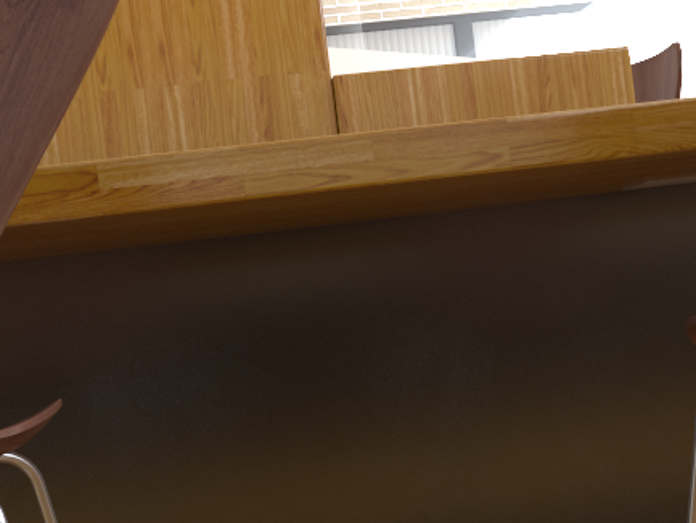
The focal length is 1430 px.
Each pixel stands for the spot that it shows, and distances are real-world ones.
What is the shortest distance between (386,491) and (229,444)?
0.23 meters

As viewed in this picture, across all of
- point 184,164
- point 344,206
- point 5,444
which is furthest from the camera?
point 344,206

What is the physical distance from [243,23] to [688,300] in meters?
0.80

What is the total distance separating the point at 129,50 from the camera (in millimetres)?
2218

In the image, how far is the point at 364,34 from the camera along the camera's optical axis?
269 inches

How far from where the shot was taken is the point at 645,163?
1434 mm

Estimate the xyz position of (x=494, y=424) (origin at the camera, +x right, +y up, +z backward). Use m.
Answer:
(0.21, -0.23, -2.03)

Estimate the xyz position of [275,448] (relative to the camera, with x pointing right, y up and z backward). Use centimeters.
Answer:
(-10, -26, -199)

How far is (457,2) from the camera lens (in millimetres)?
6896

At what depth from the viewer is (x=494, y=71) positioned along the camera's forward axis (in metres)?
2.28

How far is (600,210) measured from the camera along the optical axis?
206 centimetres

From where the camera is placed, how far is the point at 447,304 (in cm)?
203

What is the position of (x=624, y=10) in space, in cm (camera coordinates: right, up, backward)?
(136, 123, -700)

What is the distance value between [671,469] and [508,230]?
42 centimetres

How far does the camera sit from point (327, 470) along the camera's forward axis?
1998mm

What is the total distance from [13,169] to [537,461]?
162cm

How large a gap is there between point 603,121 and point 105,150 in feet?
3.56

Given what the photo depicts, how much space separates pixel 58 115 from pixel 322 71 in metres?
1.77

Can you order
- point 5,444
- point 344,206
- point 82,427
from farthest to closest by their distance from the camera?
point 82,427, point 344,206, point 5,444

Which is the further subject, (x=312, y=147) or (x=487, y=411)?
(x=487, y=411)

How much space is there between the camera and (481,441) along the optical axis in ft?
6.65

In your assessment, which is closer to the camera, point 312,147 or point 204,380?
point 312,147

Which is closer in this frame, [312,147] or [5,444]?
[5,444]
